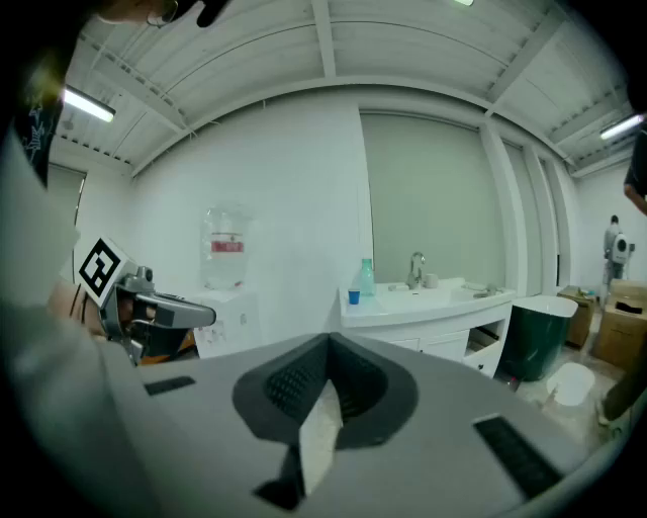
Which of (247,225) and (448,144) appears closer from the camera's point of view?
(247,225)

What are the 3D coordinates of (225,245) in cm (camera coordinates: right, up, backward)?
(-51.0, 6.1, -69.2)

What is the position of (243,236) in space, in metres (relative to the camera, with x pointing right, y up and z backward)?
(-0.478, 0.121, -0.808)

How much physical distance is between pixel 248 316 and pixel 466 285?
4.916ft

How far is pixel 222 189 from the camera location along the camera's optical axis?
1.21 meters

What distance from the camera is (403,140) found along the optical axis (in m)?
1.20

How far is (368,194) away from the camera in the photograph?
1.06m

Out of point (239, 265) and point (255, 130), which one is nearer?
point (239, 265)

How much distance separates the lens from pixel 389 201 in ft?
3.97

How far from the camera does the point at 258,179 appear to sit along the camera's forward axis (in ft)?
3.84

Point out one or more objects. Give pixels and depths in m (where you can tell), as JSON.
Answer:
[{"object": "faucet", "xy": [414, 268], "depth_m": 0.972}, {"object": "pale green bottle", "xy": [366, 276], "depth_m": 0.926}, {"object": "big clear jug", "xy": [224, 248]}]

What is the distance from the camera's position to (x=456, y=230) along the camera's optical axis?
3.775 ft

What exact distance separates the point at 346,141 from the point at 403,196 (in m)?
0.69

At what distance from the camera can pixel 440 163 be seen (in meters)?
1.17

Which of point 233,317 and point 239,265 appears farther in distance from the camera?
point 239,265

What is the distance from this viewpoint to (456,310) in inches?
20.69

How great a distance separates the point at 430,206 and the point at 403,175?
1.214 feet

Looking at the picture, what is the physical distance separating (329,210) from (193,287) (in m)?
1.49
